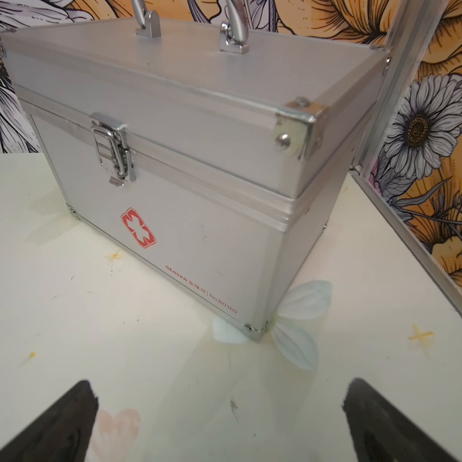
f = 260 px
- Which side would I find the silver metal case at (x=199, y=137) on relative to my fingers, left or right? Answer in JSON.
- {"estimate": "left"}
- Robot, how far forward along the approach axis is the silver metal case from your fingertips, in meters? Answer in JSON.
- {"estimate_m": 0.075}
